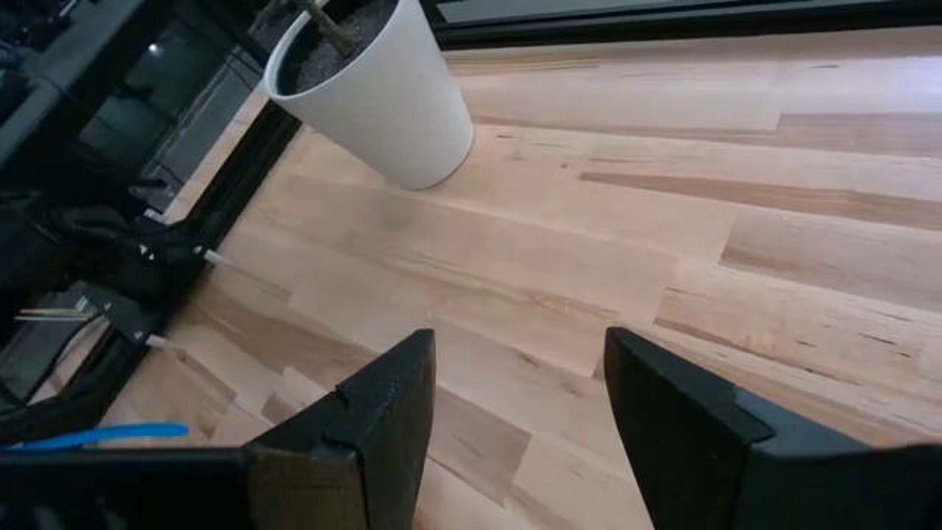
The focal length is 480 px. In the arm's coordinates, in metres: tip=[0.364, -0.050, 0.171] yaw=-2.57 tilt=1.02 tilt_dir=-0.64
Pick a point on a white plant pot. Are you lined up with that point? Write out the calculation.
White plant pot: pixel (387, 108)
Going straight down, the gripper lands at: (676, 468)
Offset right in the image ≈ -0.131 m
Offset up in the image ≈ 0.239 m
Image right, in the arm's axes = (cos(yaw), sin(yaw)) = (cos(-2.57), sin(-2.57)) = (-0.841, -0.541)
Image up, in the arm's axes = (-sin(yaw), cos(yaw)) = (0.541, -0.841)
Move = offset right · image right + offset up · image up = -0.131 · (-0.841, -0.541) + 0.239 · (0.541, -0.841) = (0.239, -0.130) m
New position = tip + move = (0.364, -0.050) + (0.239, -0.130) = (0.603, -0.180) m
Length of the move = √(0.239² + (-0.130)²) = 0.272 m
Lined up (within 0.02 m)? 0.272 ≥ 0.02, so no
